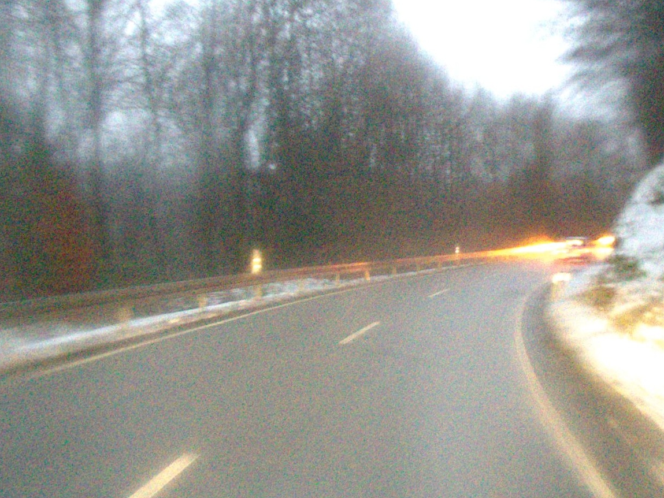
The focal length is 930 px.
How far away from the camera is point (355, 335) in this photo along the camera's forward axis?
15686 mm

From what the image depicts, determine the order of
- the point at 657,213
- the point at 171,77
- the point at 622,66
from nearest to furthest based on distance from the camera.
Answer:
the point at 657,213
the point at 622,66
the point at 171,77

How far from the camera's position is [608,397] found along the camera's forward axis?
32.0ft

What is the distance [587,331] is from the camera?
47.7 ft

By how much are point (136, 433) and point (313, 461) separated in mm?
1736

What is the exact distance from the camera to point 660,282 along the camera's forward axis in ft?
40.6

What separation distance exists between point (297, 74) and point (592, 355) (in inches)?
967

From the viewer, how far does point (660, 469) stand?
653cm

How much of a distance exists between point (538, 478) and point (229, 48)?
27.3 meters

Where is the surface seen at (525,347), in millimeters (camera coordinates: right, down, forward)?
(2976, 1447, 14174)

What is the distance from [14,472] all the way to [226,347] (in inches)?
293

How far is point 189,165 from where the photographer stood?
3221 centimetres

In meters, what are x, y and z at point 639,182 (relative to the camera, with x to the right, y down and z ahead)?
(6.28, -1.30, 18.61)

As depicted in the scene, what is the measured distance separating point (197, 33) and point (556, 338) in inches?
736

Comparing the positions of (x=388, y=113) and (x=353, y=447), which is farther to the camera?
(x=388, y=113)

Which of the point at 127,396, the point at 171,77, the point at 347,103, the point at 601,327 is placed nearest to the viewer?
the point at 127,396

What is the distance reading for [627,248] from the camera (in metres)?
16.2

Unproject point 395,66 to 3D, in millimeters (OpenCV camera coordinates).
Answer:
(2716, -7470, 39944)

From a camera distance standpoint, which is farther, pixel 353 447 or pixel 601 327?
pixel 601 327

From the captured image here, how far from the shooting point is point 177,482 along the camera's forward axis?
623 centimetres

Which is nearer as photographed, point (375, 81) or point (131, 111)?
point (131, 111)

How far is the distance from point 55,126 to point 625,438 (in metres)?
18.3

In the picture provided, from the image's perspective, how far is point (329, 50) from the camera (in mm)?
34193
